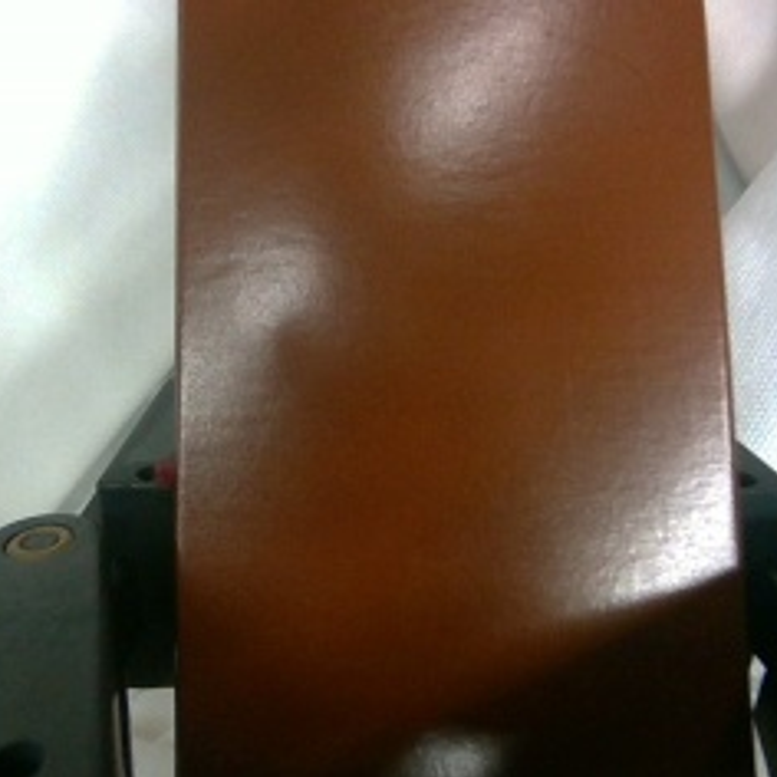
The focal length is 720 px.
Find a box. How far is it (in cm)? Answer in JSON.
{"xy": [455, 330], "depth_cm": 7.3}
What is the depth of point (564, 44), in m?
0.08
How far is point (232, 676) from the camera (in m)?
0.07
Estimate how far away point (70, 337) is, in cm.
15.5
